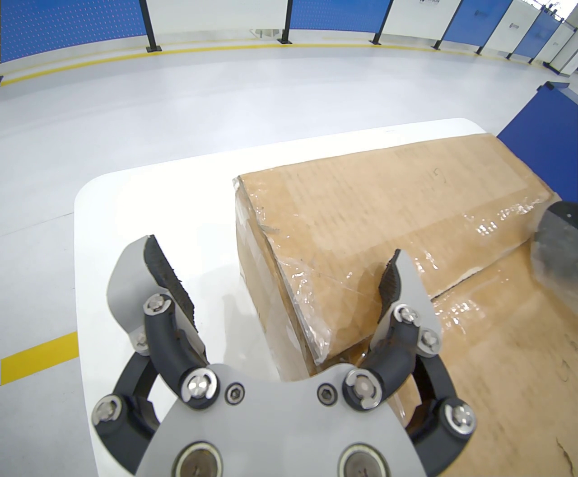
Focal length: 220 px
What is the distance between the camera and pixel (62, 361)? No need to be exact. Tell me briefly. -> Close to 71 cm.
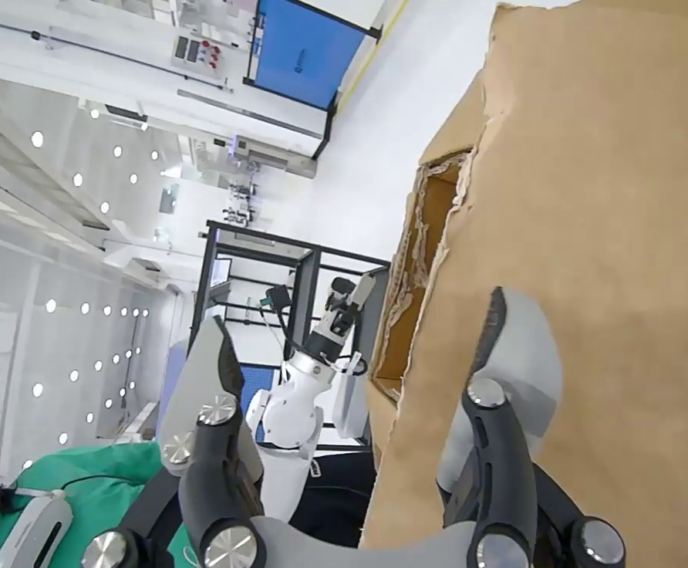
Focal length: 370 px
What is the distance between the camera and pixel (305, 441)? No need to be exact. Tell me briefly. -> Close to 52 cm.
